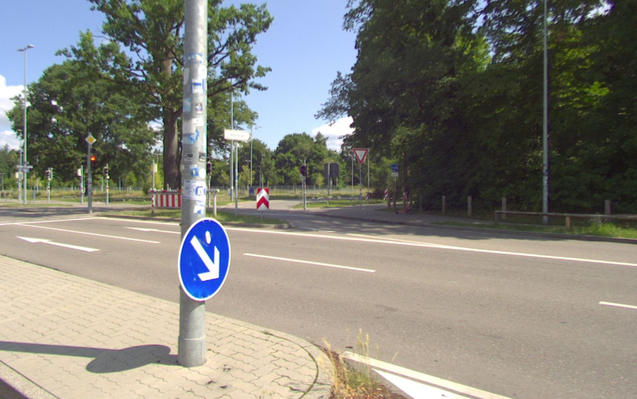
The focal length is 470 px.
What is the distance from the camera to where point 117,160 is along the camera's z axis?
6572cm

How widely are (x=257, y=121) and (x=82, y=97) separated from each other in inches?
1176

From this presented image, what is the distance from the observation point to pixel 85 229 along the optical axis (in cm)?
1624

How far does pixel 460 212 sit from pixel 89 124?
57916 mm

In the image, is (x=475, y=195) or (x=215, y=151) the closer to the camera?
(x=475, y=195)

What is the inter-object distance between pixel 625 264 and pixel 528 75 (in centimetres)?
1463

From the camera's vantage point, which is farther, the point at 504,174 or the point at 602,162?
the point at 504,174

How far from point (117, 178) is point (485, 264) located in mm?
65871

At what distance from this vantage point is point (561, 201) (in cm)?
2013

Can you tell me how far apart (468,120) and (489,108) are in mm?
1768

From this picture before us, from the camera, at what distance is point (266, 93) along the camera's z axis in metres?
29.8

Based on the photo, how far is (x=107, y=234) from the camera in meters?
14.4

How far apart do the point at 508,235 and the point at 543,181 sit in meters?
7.13

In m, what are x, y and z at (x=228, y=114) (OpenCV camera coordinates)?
(-9.48, -8.66, 48.19)

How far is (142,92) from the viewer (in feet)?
83.1

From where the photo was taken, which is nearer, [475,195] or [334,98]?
[475,195]

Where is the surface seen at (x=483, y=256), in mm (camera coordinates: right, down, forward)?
(3252, 1080, 9652)

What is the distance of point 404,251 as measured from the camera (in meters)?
10.2

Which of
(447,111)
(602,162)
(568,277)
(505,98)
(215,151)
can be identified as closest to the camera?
(568,277)

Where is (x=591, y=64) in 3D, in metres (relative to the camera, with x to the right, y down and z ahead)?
(11.37, -5.51, 20.50)

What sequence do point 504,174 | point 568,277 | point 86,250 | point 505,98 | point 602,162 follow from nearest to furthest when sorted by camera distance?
point 568,277
point 86,250
point 602,162
point 505,98
point 504,174

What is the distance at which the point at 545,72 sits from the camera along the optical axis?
18.9 metres

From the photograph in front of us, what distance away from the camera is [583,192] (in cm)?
1907
